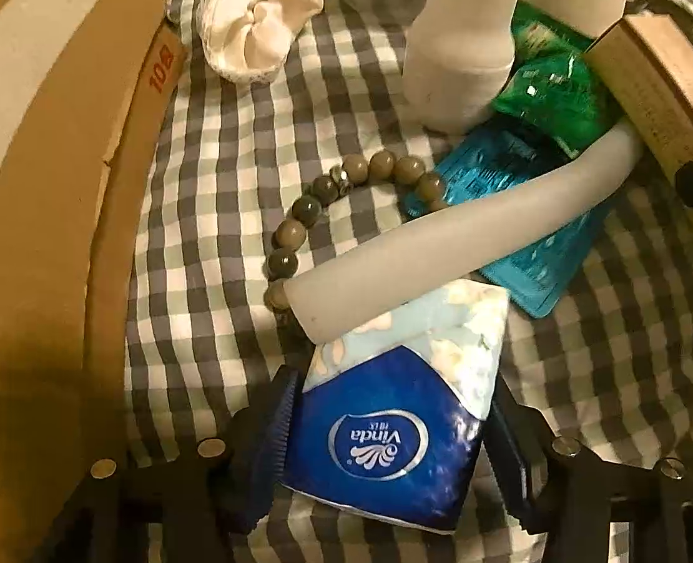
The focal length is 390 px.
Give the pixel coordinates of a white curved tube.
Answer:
(452, 236)

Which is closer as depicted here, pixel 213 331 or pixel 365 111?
pixel 213 331

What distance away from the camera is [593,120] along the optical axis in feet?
0.401

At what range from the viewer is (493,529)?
10.8cm

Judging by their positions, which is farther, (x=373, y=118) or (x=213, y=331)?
(x=373, y=118)

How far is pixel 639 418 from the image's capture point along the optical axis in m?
0.112

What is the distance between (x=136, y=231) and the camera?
0.155 meters

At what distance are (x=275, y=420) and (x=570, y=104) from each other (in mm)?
154

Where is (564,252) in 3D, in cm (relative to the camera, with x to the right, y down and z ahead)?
(8.2, -1.1, 12.9)

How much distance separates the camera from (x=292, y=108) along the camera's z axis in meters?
0.173

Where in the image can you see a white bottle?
(471,17)

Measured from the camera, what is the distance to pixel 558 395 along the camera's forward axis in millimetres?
121

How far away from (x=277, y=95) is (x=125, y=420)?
0.551 ft

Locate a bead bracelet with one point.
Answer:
(326, 186)

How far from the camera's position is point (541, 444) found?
72mm

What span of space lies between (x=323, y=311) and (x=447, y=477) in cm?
5.5

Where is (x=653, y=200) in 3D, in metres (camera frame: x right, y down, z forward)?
(0.142, -0.038, 0.134)

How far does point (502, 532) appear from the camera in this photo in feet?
0.352

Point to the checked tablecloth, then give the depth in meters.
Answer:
(227, 148), 0.169 meters

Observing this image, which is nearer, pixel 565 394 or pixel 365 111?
pixel 565 394

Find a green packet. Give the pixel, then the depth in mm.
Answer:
(558, 98), 125 mm

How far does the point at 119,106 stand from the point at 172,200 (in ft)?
0.168

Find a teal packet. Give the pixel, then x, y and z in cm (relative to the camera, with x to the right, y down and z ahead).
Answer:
(539, 273), at (7.1, -0.3, 12.9)
